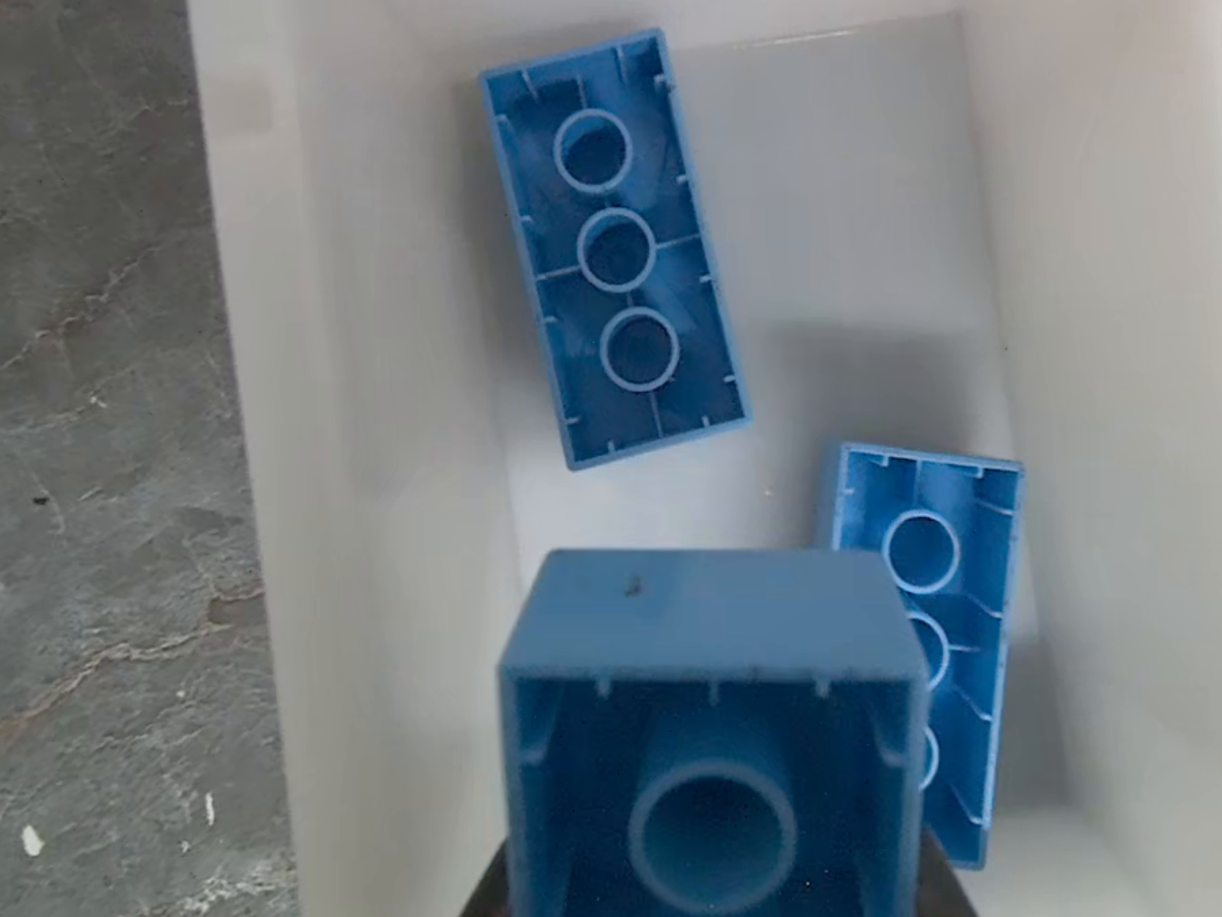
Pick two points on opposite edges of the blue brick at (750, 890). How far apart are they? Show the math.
Physical size ≈ 2.9 cm
Edges: (510, 890), (913, 890)
Size in the image = 913 - 510 = 403 px
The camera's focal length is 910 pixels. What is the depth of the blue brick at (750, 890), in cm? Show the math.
Depth = focal length · physical size / size in the image = 910 · 2.9 / 403 = 6.5 cm
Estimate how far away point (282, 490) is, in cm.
9.8
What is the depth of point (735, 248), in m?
0.174
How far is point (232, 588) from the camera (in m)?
0.174
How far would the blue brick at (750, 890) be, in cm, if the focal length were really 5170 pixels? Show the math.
Depth = focal length · physical size / size in the image = 5170 · 2.9 / 403 = 37.2 cm
